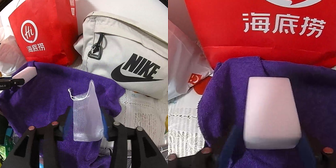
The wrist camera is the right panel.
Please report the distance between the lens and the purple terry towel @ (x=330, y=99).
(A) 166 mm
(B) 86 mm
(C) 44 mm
(A) 166 mm

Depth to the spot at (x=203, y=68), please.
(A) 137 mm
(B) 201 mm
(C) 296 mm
(B) 201 mm

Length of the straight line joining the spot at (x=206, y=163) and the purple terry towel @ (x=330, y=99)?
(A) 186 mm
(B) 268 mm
(A) 186 mm

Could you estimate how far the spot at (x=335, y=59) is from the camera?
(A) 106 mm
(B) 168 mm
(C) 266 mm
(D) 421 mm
(B) 168 mm

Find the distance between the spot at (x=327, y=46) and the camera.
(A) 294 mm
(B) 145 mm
(B) 145 mm

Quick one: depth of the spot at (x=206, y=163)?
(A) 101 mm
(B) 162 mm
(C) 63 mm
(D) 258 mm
(C) 63 mm

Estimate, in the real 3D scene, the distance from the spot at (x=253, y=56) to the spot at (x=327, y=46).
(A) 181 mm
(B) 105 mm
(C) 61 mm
(B) 105 mm

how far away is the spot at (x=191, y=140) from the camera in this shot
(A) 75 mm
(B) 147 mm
(B) 147 mm

